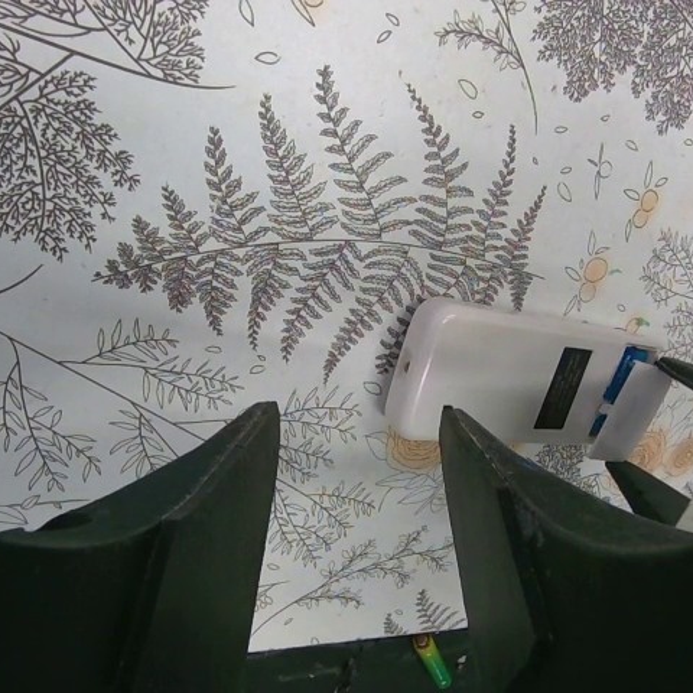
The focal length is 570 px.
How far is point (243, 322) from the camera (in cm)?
18.3
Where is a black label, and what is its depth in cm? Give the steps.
Pixel: (572, 364)
Edges: (548, 428), (578, 349)
Apparent size = sqrt((578 - 548)^2 + (428 - 349)^2) = 85 px
Real size ≈ 3.5 cm
Depth = focal length * real size / apparent size = 570 * 3.5 / 85 = 23.5 cm
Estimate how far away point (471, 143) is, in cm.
19.3
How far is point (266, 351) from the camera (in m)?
0.191
